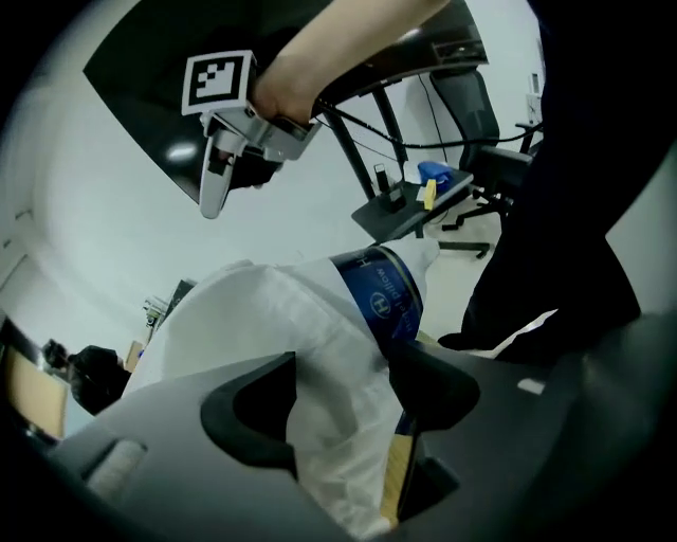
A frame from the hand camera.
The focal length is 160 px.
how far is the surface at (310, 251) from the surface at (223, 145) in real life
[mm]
roughly 991 mm
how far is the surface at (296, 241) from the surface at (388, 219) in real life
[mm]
roughly 671 mm
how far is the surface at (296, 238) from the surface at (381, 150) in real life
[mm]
roughly 735 mm
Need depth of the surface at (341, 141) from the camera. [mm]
Depth: 480 mm.
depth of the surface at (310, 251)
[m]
The camera is 1.104 m from the surface at (310, 251).
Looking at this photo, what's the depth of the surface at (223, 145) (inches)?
Looks like 4.6 in.
